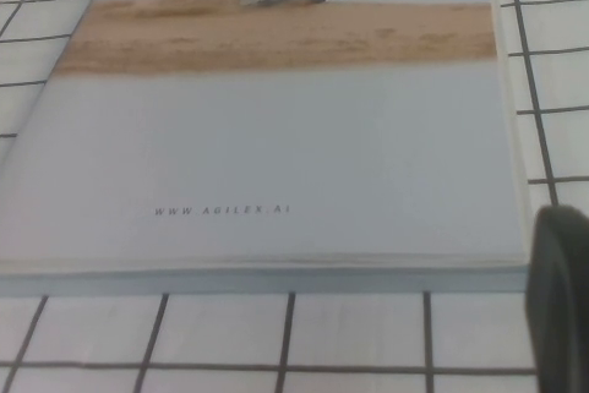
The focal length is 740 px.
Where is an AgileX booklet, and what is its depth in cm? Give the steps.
Pixel: (272, 112)
Opposite edges: (47, 84), (505, 79)
Apparent span = sqrt((505 - 47)**2 + (84 - 79)**2) = 458 px
Actual span ~ 22.3 cm
Depth = focal length * actual span / apparent span = 740 * 22.3 / 458 = 36.0 cm
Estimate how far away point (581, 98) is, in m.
0.32
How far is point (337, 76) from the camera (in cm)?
34.3
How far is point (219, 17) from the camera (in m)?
0.39
